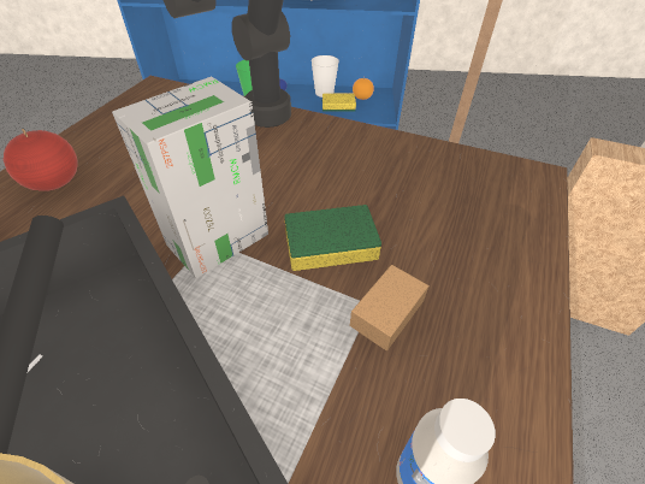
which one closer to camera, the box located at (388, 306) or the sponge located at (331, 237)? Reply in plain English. That would be the box.
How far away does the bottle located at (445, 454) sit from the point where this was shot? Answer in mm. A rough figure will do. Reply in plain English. I'd say 228 millimeters.
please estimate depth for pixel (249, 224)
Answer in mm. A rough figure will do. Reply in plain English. It's roughly 440 millimeters from the lens.
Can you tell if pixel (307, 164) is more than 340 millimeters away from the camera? yes
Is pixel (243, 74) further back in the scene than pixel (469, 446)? yes
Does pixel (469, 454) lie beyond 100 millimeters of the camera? yes
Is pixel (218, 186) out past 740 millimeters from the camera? no
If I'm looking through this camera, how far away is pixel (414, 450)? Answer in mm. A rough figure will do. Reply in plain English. Looks like 252 millimeters.
